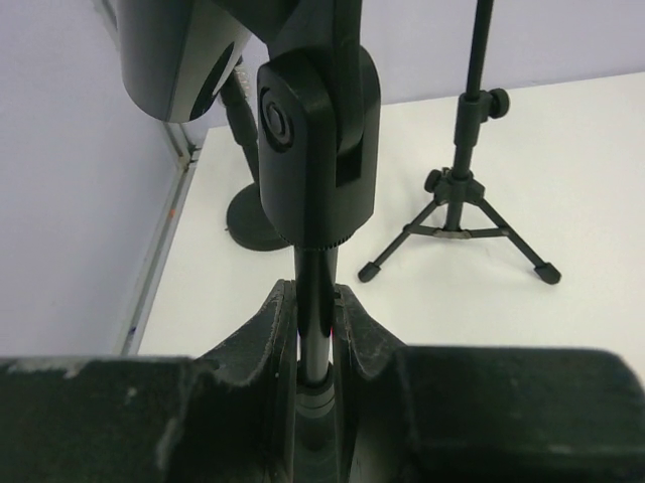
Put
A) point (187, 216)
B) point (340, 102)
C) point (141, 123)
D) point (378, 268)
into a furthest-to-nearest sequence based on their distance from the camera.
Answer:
point (141, 123) > point (187, 216) > point (378, 268) > point (340, 102)

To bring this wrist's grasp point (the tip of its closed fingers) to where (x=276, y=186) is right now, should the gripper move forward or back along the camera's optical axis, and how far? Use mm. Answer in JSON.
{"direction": "back", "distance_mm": 69}

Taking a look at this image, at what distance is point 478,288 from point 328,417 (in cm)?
24.1

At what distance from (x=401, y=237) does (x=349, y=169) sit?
0.983ft

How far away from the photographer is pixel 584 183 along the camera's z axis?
43.2cm

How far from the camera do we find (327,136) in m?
0.068

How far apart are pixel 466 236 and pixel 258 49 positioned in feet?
1.218

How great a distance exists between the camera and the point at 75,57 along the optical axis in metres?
0.412

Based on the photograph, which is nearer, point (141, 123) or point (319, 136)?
point (319, 136)

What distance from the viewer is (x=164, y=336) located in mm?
380

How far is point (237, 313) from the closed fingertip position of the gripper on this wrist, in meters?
0.255

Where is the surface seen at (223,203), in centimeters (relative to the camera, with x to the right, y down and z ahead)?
(-12.6, -5.0, 49.8)

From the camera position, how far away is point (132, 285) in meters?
0.472

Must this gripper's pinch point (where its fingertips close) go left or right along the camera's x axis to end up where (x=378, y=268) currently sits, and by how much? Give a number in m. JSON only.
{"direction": "right", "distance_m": 0.056}

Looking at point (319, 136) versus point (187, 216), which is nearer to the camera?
point (319, 136)

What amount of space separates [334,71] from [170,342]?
365 millimetres

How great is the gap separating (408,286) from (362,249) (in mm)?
66

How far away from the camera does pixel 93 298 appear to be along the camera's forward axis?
407 mm

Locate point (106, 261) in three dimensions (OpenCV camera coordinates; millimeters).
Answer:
(-239, 19, 433)

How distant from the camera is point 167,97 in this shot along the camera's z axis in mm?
130

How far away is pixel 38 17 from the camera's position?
1.212ft

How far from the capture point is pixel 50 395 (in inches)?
1.26

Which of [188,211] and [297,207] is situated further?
[188,211]

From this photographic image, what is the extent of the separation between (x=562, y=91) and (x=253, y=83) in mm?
439

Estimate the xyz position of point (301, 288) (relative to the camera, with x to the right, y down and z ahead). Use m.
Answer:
(-0.006, 0.013, 0.117)

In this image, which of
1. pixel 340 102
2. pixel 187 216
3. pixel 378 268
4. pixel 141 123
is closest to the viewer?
pixel 340 102

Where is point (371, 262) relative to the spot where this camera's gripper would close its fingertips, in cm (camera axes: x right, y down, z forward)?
(4.9, 0.0, 23.2)
